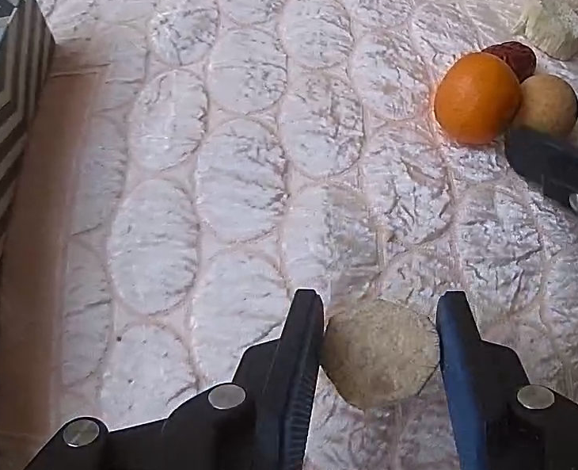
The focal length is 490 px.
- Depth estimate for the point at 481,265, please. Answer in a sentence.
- In camera coordinates, the point at 481,265 has a depth of 0.149 m.
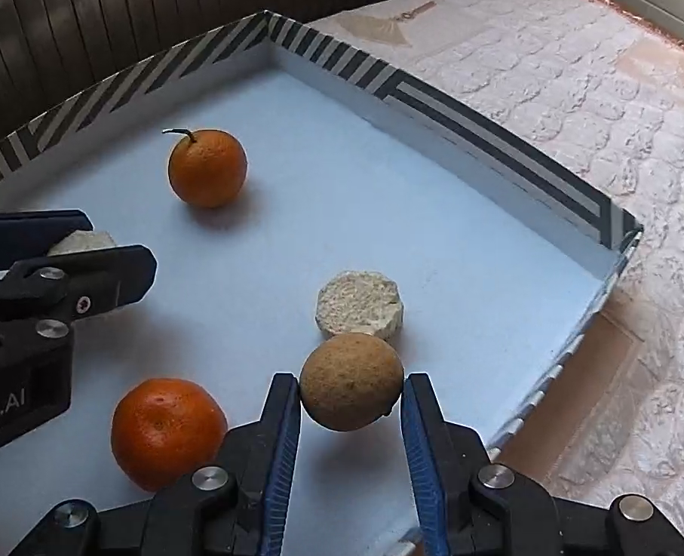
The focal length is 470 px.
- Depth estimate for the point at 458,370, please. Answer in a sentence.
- In camera coordinates, the point at 458,370 has a depth of 0.152 m.
